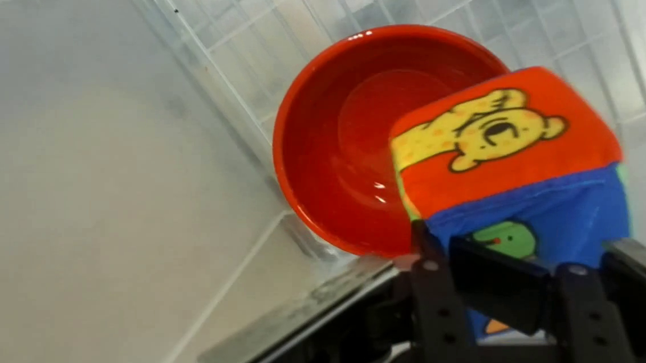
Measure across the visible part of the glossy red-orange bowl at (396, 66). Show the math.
Physical size ≈ 15.0 cm
Edges: (315, 232), (428, 26)
Size in the image = sqrt((428 - 315)^2 + (232 - 26)^2) = 235 px
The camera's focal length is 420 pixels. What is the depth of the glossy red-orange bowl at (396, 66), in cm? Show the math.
Distance = focal length * physical size / size in the image = 420 * 15.0 / 235 = 26.8 cm
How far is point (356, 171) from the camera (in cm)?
31.8
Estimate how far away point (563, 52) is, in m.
0.266
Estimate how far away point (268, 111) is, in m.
0.309
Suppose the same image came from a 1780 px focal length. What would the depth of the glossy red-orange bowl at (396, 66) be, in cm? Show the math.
Distance = focal length * physical size / size in the image = 1780 * 15.0 / 235 = 113.6 cm
